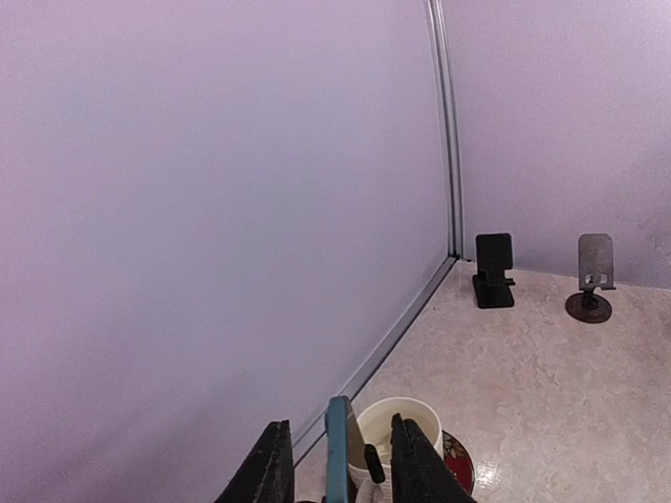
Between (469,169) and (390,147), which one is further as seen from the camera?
(469,169)

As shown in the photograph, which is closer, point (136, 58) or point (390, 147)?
point (136, 58)

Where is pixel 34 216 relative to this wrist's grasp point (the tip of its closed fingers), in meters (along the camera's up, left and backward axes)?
(0.075, 0.210, -0.101)

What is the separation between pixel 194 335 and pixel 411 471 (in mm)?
291

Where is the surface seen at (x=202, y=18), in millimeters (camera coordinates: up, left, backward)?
(215, 123, -279)

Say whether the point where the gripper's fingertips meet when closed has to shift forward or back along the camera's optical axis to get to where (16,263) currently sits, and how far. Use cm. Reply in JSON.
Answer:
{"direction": "forward", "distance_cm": 9.3}

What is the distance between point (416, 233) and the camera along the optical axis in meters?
0.697

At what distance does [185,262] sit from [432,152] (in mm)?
573

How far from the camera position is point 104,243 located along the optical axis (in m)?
0.244

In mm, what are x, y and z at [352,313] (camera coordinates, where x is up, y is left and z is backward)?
(-91, -24, -540)

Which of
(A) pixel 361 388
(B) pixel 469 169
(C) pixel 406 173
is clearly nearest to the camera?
(A) pixel 361 388

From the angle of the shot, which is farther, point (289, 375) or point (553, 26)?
point (553, 26)

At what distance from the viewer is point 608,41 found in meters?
0.498

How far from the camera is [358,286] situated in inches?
21.36

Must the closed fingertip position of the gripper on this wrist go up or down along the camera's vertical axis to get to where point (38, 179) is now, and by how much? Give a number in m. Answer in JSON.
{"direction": "up", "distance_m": 0.101}

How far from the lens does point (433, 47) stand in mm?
693

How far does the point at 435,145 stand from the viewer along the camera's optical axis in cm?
74.0

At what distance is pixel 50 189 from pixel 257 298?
0.233m

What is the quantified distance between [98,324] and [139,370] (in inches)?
2.27

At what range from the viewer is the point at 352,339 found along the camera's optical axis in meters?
0.548

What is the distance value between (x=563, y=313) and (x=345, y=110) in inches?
20.05

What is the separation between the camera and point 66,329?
0.726ft

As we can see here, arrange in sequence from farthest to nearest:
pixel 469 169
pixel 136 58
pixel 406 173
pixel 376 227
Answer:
pixel 469 169 > pixel 406 173 > pixel 376 227 > pixel 136 58

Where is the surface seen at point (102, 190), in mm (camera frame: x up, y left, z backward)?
(47, 176, -238)

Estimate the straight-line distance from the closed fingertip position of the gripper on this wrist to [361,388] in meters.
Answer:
0.463

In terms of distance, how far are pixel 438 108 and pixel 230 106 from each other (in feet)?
1.825

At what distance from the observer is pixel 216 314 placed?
0.341m
